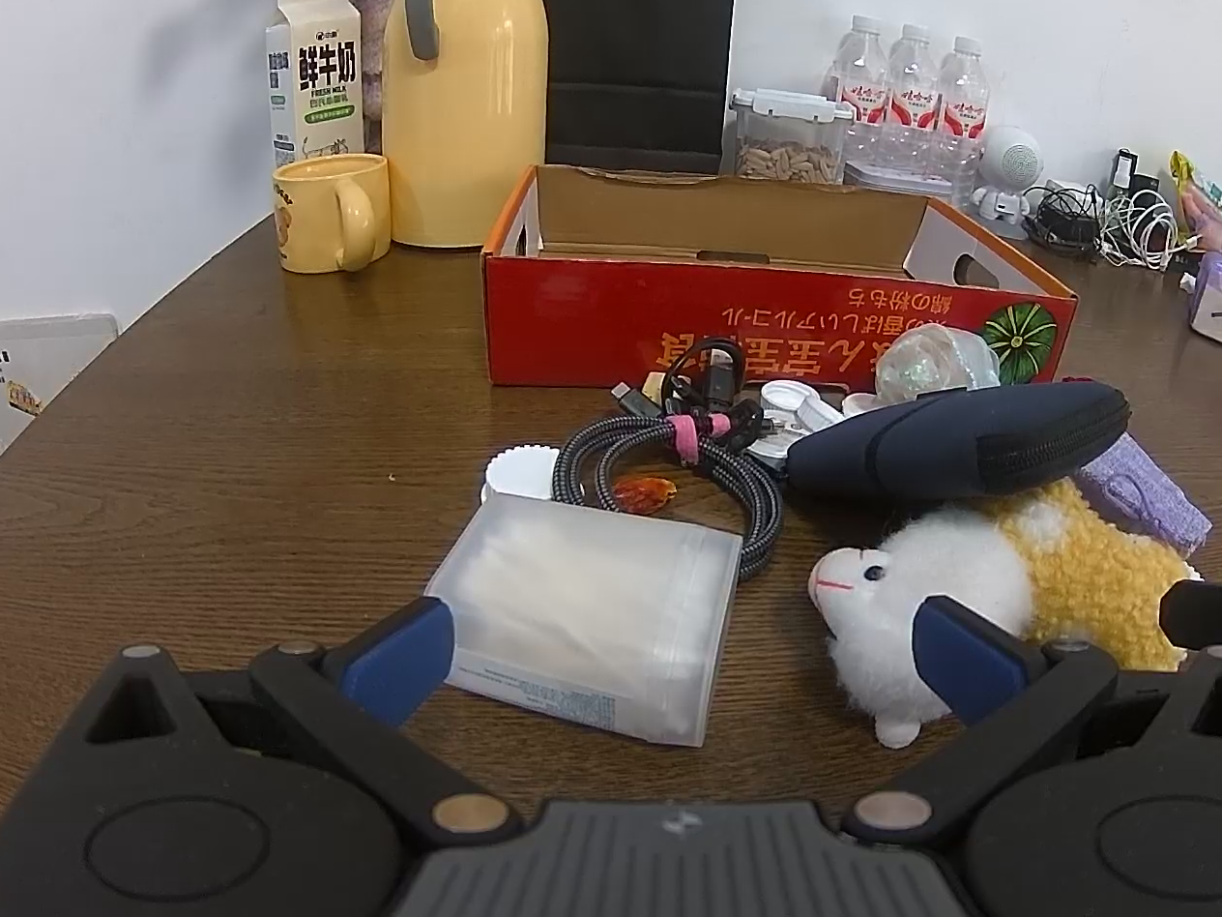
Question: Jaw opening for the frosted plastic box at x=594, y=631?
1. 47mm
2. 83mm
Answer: 2.

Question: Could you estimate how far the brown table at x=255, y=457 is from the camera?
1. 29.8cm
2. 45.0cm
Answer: 1.

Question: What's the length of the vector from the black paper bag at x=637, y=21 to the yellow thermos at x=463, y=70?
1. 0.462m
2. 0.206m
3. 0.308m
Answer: 2.

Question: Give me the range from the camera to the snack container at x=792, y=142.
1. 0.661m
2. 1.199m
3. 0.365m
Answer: 1.

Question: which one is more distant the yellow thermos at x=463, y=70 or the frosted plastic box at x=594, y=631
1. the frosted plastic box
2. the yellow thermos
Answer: 2.

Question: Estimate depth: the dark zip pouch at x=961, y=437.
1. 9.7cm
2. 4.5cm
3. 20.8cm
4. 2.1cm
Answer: 3.

